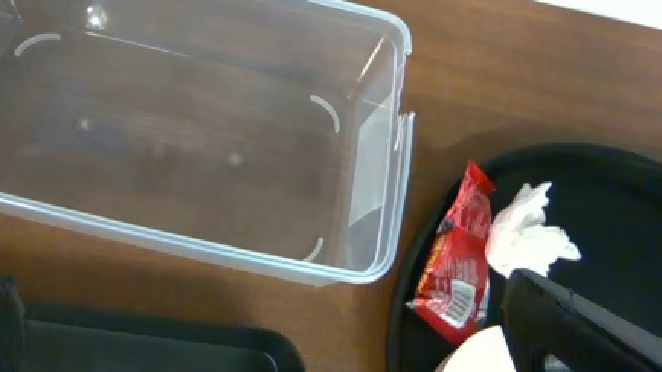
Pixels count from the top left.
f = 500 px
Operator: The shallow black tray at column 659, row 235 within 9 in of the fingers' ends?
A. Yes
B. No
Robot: B
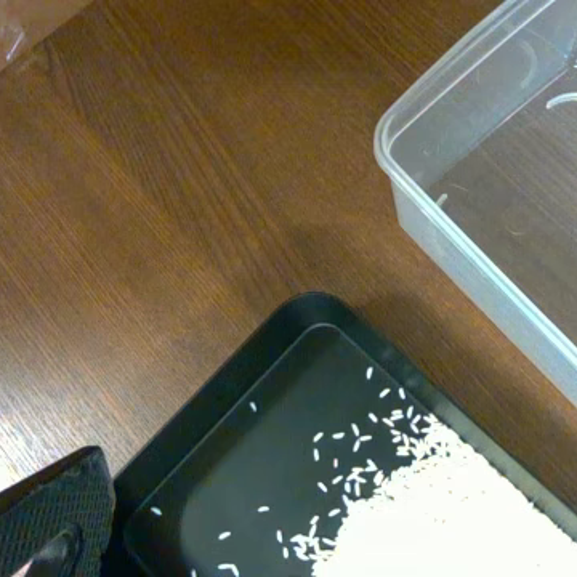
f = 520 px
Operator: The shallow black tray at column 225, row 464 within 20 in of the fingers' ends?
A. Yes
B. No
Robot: A
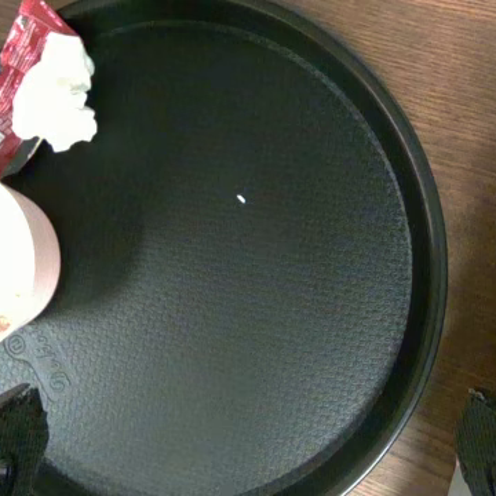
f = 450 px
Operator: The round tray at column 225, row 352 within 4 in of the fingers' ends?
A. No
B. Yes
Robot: A
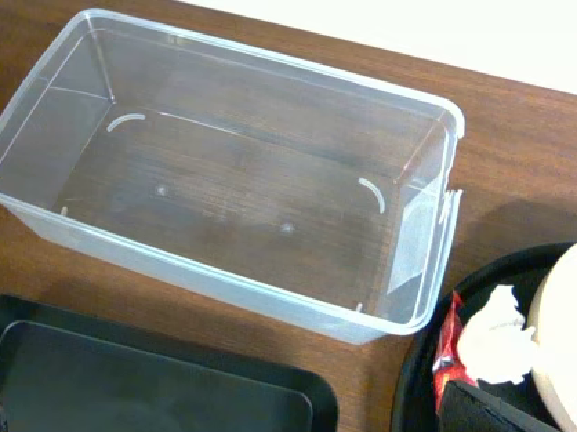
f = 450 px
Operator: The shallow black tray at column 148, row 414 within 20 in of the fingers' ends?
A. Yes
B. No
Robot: A
